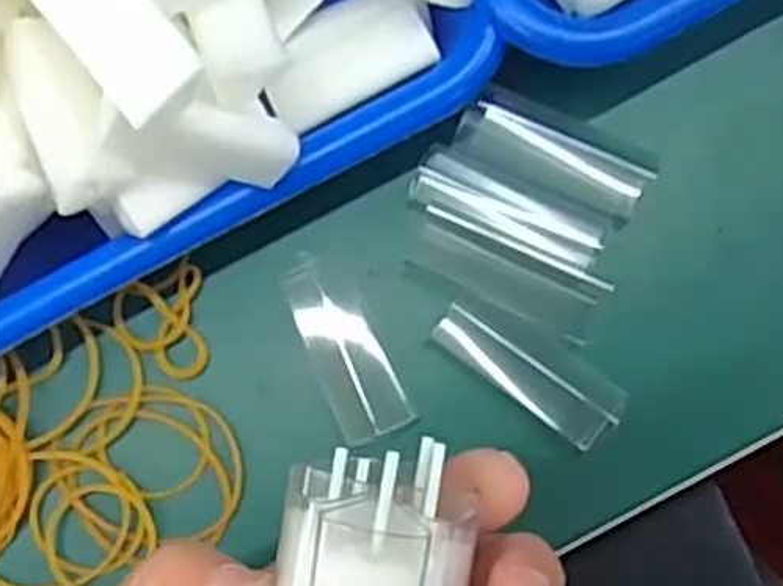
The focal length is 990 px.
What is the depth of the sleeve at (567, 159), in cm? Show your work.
Edges: (464, 113), (642, 196)
Physical span ≈ 5.4 cm
Span in pixels = √((642 − 464)² + (196 − 113)²) = 196 px
Distance from the camera = focal length × physical span / span in pixels = 990 × 5.4 / 196 = 27.3 cm
